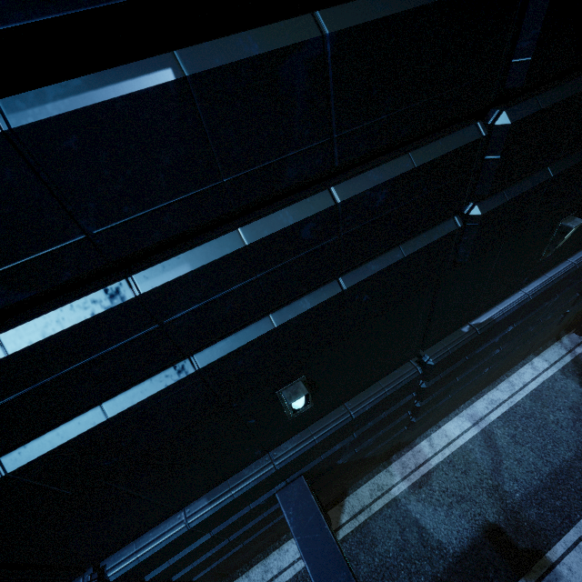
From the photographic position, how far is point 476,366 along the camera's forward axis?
282 inches

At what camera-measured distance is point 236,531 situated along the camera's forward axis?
18.1ft

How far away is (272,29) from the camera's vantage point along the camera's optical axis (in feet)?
4.68

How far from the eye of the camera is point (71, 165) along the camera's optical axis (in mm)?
1305

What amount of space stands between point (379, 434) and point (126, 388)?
19.1 feet

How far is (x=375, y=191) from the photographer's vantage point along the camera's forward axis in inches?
89.0

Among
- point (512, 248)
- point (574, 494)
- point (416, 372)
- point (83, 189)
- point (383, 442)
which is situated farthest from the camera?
point (574, 494)

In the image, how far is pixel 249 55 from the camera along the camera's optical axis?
1.39 meters

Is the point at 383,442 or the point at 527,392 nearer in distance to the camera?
the point at 383,442

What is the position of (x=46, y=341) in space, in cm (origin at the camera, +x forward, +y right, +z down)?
(171, -143, 30)

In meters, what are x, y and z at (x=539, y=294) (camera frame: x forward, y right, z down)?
(6.11, 5.22, 0.07)

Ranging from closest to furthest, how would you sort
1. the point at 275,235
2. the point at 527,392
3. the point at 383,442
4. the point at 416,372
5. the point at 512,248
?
the point at 275,235 → the point at 512,248 → the point at 416,372 → the point at 383,442 → the point at 527,392

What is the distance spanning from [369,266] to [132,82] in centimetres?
227

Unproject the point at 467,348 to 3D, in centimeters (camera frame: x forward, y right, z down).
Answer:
(589, 358, 117)

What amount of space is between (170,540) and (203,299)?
4.38m

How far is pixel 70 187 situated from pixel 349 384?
430 cm

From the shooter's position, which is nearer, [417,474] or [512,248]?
[512,248]

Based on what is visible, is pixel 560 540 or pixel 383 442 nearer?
pixel 383 442

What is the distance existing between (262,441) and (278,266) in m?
3.21

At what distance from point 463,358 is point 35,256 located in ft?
23.6

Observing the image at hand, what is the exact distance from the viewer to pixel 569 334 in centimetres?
1138

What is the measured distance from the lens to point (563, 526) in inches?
305

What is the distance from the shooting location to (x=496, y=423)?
31.9 feet
